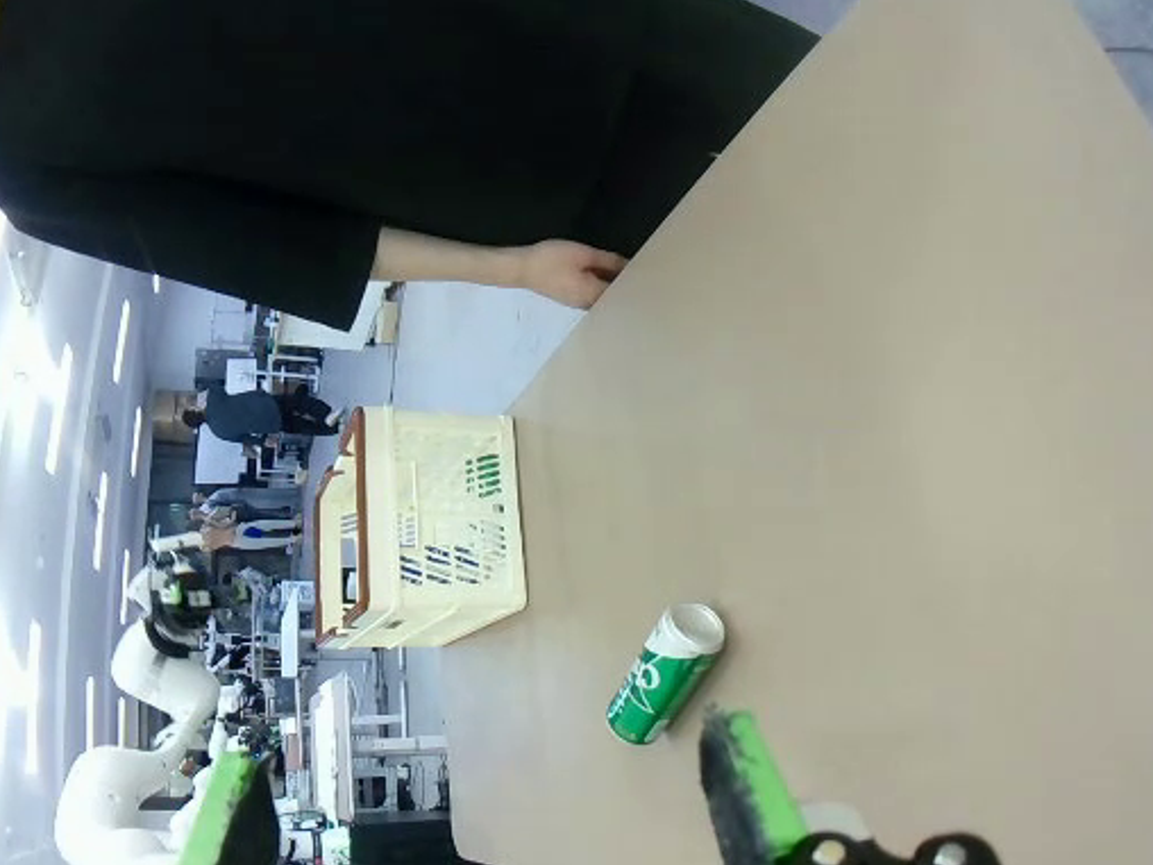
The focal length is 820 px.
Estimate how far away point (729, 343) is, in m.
0.615
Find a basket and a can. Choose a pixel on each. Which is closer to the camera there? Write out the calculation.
Basket: at (418, 511), depth ≈ 95.9 cm
Can: at (686, 641), depth ≈ 58.6 cm
Depths: 58.6 < 95.9
Closer to the camera: can
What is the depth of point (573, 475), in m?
0.874
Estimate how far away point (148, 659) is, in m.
1.201
